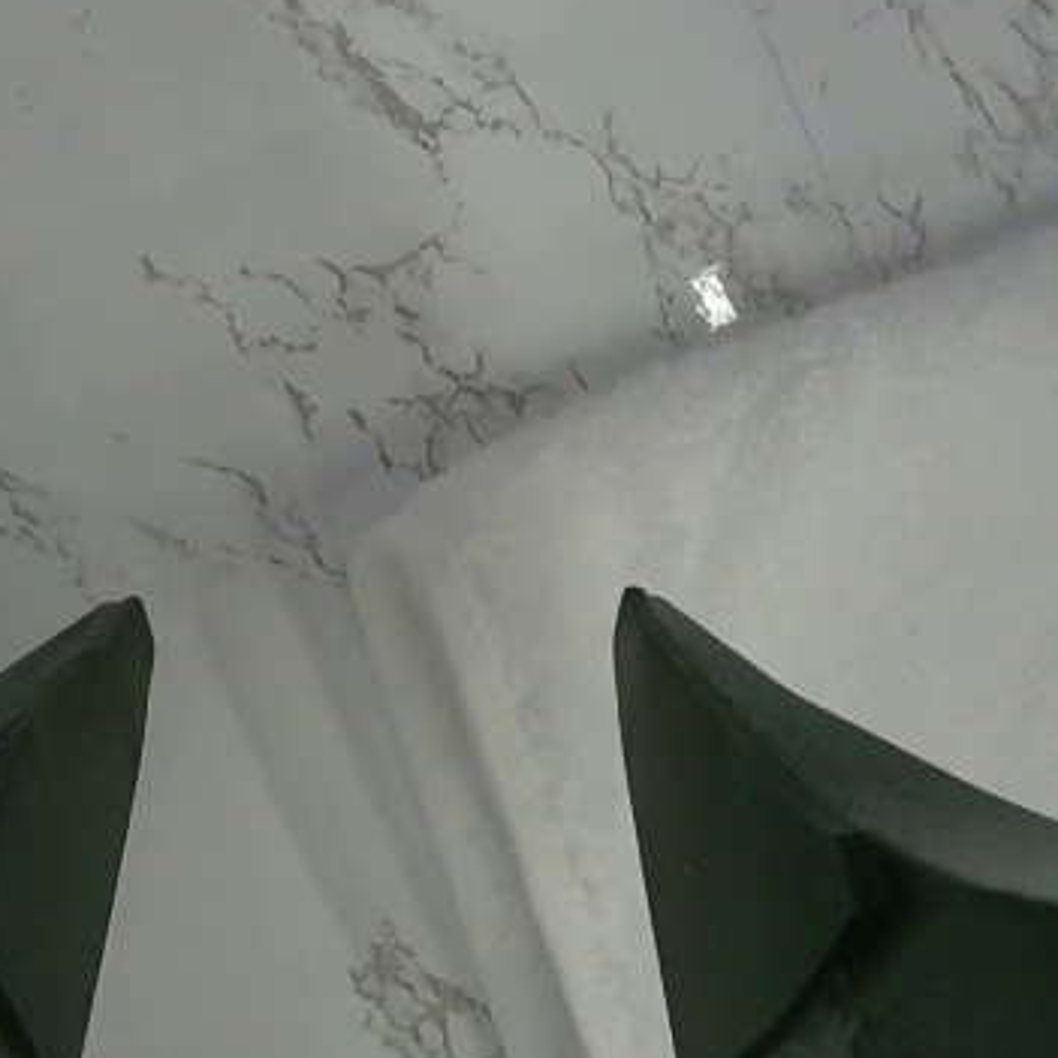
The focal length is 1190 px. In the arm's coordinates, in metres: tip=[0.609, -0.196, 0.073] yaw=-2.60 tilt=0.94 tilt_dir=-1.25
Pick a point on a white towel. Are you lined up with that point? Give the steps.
White towel: at (1005, 504)
Going straight down, the gripper lands at: (289, 590)
Error right in the image ≈ 0.139 m
Error up in the image ≈ 0.013 m
Image right, in the arm's axes = (cos(yaw), sin(yaw)) = (cos(-2.60), sin(-2.60)) = (-0.857, -0.516)
Image up, in the arm's axes = (-sin(yaw), cos(yaw)) = (0.516, -0.857)
Move = error right × image right + error up × image up = 0.139 × (-0.857, -0.516) + 0.013 × (0.516, -0.857) = (-0.112, -0.083) m
Goal = tip + move = (0.609, -0.196) + (-0.112, -0.083) = (0.497, -0.279) m
Distance to move = √((-0.112)² + (-0.083)²) = 0.139 m
Lined up (within 0.02 m)? 0.139 ≥ 0.02, so no
